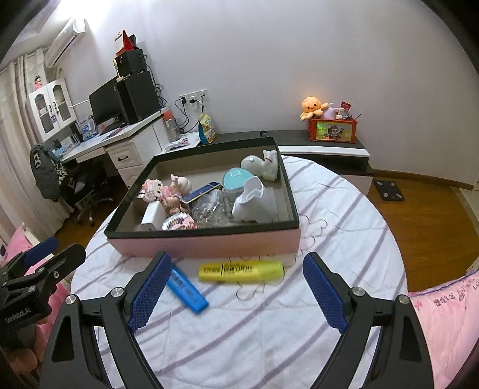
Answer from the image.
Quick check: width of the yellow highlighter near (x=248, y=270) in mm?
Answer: 24
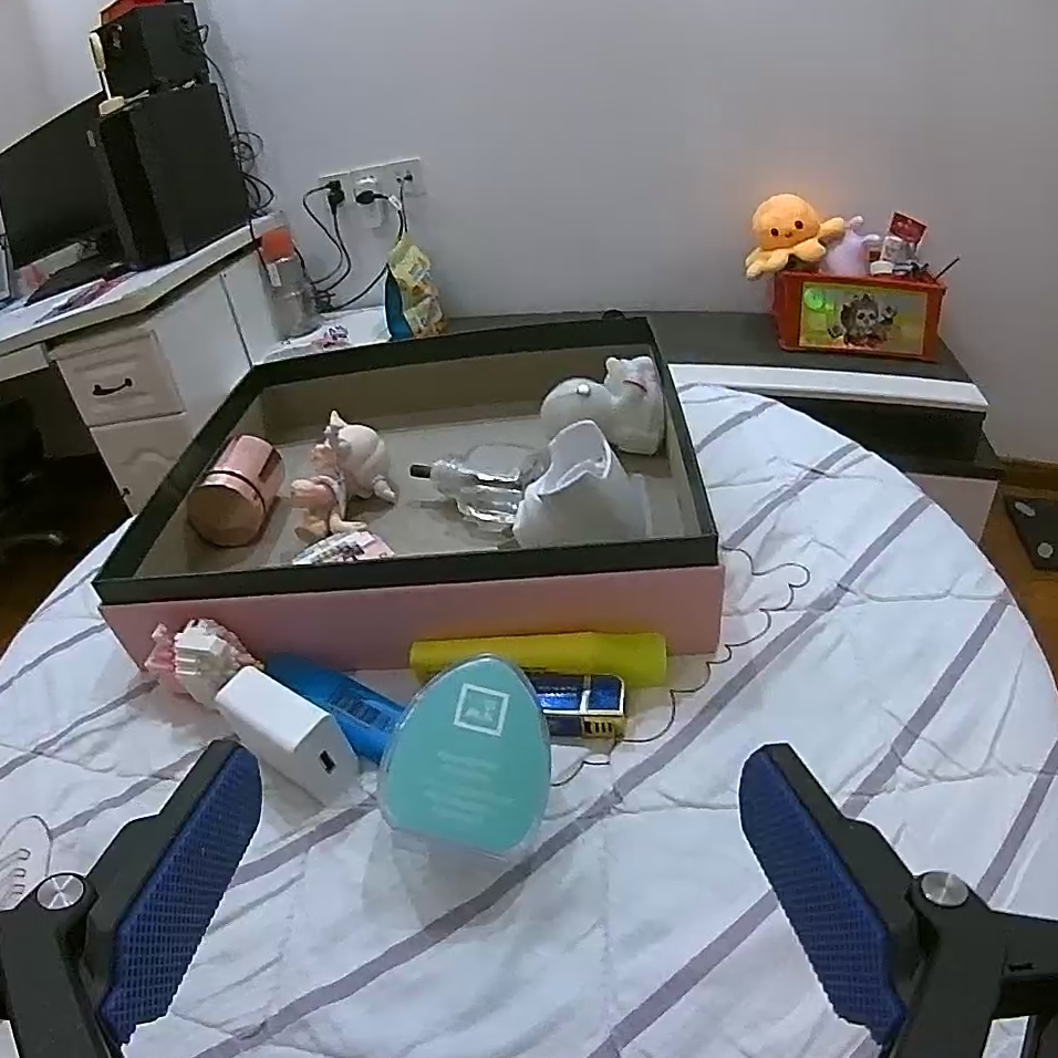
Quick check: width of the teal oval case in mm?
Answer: 50
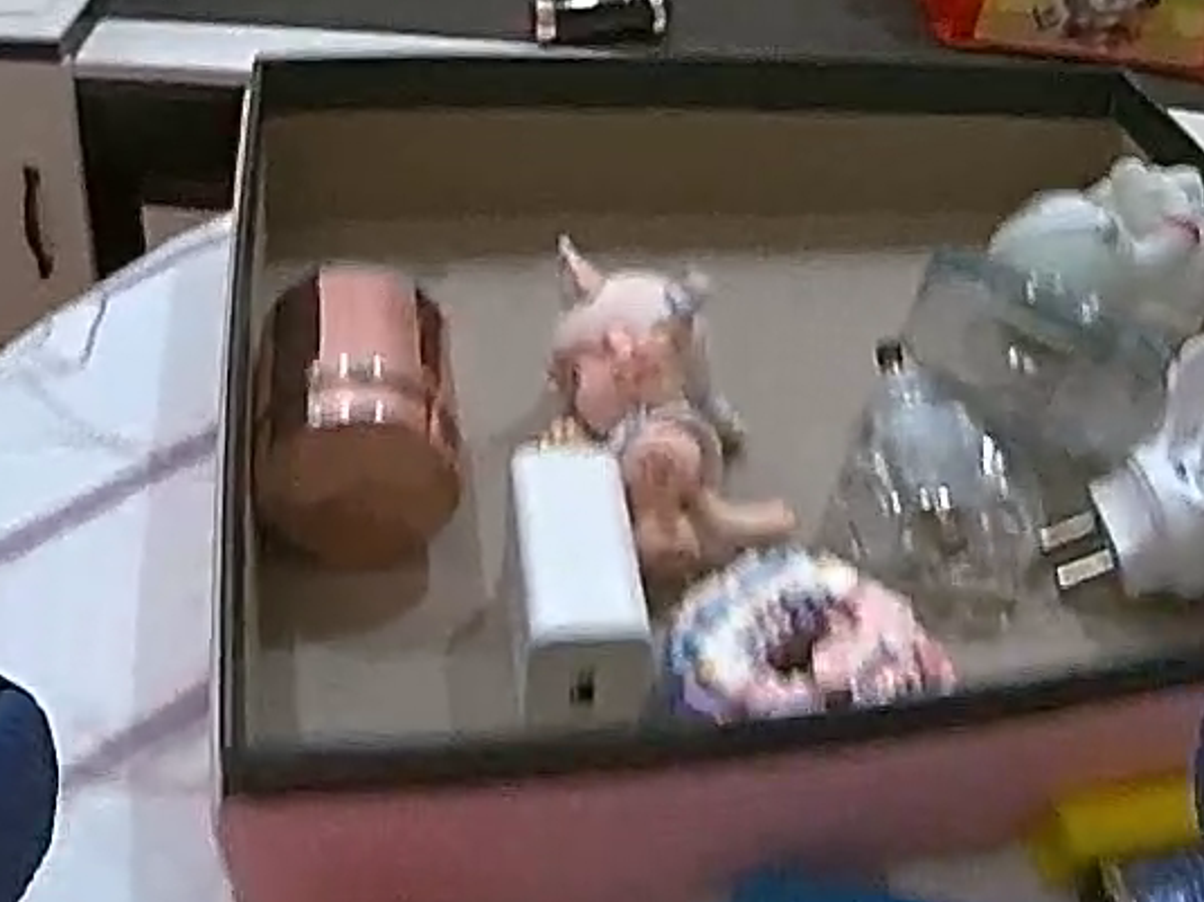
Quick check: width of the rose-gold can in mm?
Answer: 42
